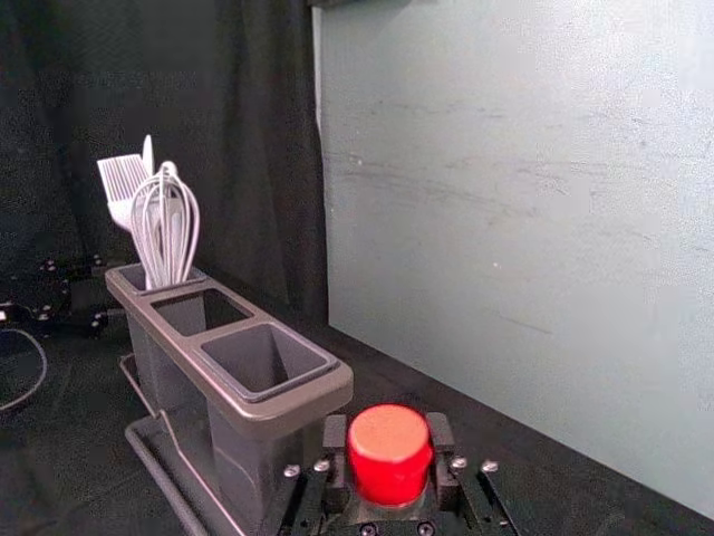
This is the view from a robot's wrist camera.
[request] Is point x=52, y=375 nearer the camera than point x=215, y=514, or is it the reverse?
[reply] Point x=215, y=514, by the look of it.
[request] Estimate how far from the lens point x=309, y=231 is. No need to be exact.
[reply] 99 centimeters.
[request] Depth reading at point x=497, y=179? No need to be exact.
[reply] Point x=497, y=179 sits about 70 centimeters away.
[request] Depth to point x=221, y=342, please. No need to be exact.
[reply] It's roughly 24 centimeters from the lens.
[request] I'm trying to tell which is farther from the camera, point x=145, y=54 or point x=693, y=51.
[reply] Point x=145, y=54, it's more distant.
